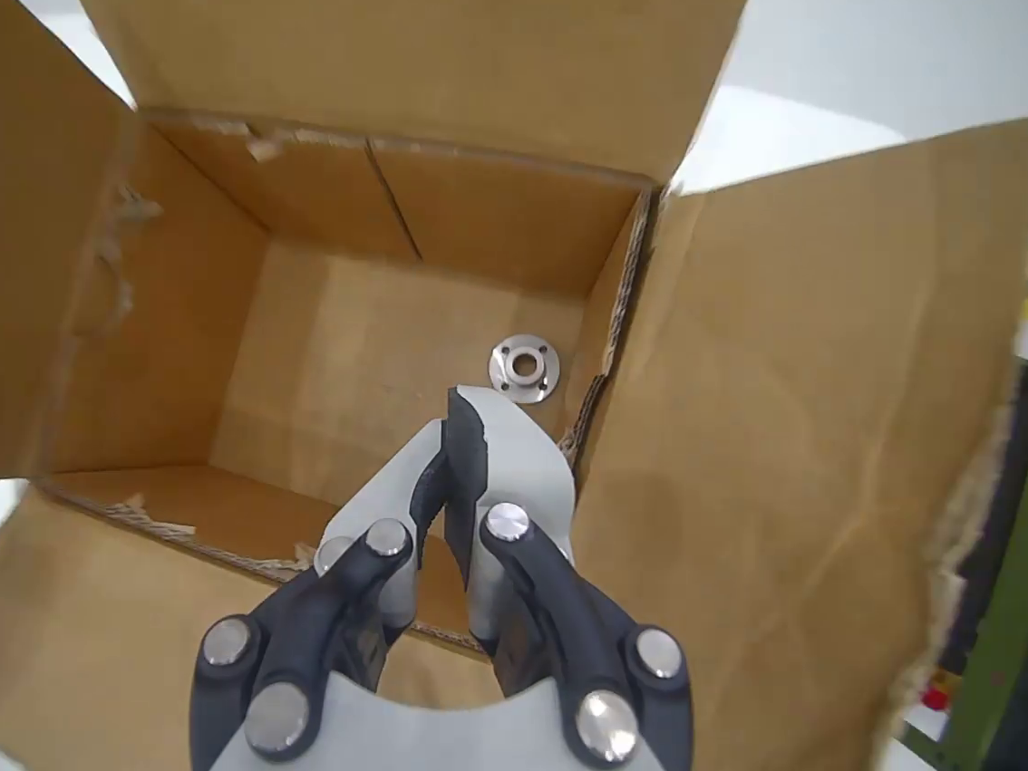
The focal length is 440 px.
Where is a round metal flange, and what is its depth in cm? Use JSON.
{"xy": [523, 370], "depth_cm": 35.3}
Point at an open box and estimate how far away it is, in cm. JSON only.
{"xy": [432, 53], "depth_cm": 16.2}
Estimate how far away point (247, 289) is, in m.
0.379
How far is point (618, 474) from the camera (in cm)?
18.3
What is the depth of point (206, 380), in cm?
35.9
